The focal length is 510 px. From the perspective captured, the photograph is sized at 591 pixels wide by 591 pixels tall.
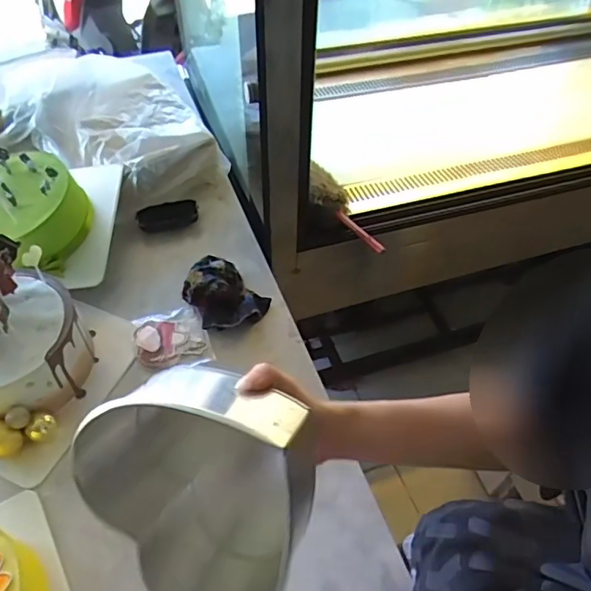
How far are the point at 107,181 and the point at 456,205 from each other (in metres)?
0.67

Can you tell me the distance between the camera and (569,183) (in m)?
1.11

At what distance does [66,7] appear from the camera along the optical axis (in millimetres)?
2390

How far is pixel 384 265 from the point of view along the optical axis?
3.555ft

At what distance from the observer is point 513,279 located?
5.103 ft

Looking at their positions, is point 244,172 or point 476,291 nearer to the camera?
point 244,172

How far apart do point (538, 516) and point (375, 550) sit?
241 millimetres

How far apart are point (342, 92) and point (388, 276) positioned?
0.61 meters

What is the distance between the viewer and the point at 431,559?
1.614ft

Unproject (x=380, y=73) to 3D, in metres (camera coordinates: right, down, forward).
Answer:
(0.252, -0.656, 1.515)

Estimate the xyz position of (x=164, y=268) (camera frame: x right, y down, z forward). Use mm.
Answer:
(-221, -45, 865)

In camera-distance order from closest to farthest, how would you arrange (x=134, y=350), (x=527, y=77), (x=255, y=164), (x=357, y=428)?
(x=357, y=428) < (x=134, y=350) < (x=255, y=164) < (x=527, y=77)

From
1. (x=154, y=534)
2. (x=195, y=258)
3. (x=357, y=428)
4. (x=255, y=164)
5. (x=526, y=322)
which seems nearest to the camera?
(x=154, y=534)

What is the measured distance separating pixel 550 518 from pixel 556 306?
117.8 centimetres

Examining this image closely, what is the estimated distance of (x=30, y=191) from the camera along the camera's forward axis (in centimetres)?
79.9

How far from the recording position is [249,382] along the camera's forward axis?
361 millimetres

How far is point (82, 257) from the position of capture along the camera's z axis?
2.770ft

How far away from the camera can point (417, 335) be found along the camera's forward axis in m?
1.61

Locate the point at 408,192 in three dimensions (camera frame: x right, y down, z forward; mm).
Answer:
(241, -219, 1092)

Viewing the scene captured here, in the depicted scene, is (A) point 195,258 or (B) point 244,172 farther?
(B) point 244,172

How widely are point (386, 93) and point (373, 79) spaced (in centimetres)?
6.0

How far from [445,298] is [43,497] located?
125.4 centimetres

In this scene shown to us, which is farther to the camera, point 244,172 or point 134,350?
point 244,172
